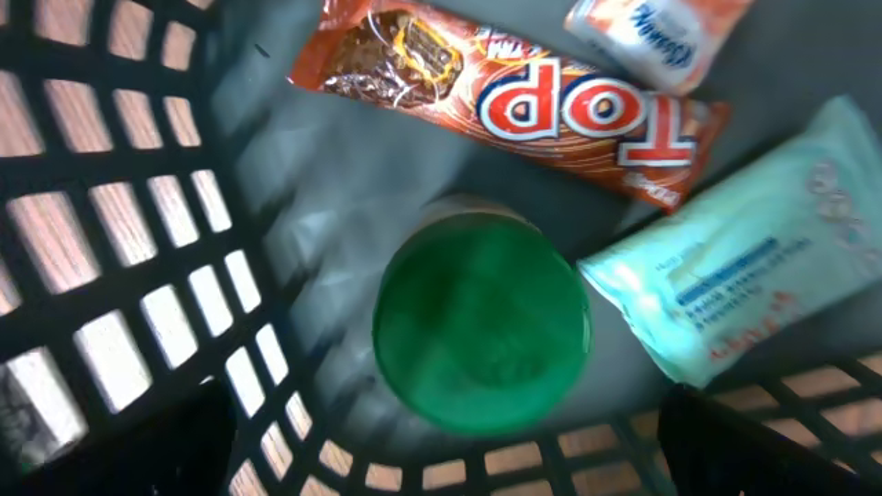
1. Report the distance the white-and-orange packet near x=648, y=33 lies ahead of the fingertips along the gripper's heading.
It's 11.9 cm.
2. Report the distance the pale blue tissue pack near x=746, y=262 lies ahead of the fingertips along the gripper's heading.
It's 9.8 cm.
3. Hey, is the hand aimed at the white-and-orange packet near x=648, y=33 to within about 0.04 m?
nope
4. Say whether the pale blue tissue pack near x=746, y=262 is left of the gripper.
nope
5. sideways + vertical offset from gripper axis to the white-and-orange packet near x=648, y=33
Shift 7.9 cm right and 7.1 cm up.
